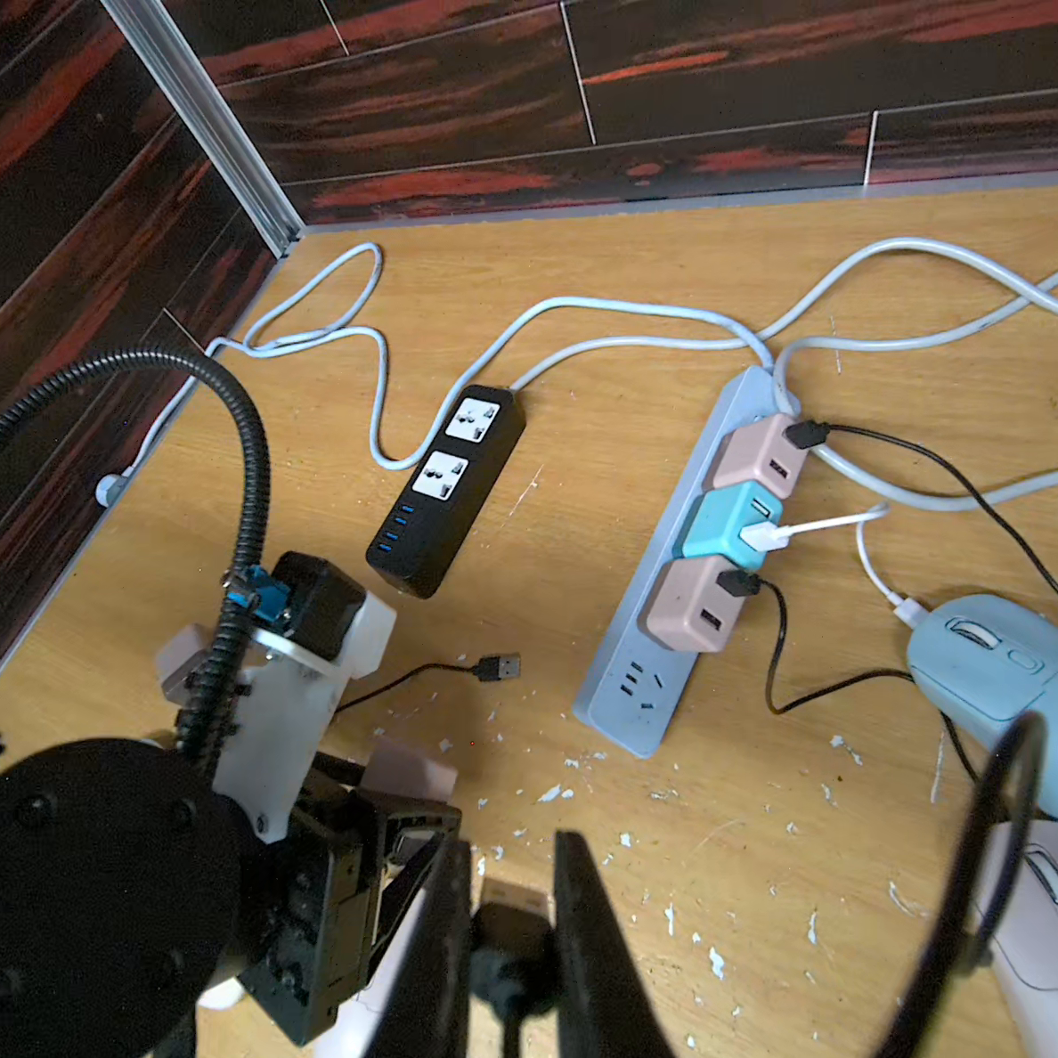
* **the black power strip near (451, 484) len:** 16.1 cm
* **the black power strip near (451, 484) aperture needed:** 5.8 cm
